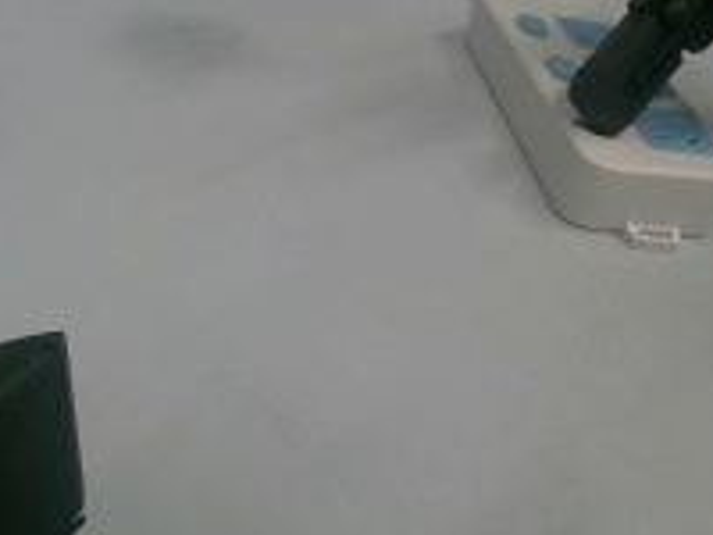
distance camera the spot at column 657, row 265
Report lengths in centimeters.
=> Approximately 28.8 centimeters.
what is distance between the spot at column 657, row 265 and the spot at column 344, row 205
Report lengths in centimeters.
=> Approximately 12.0 centimeters.
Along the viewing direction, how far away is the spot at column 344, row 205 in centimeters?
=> Approximately 28.1 centimeters.
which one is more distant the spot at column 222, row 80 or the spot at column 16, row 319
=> The spot at column 222, row 80.
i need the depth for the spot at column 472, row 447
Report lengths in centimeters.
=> Approximately 20.7 centimeters.
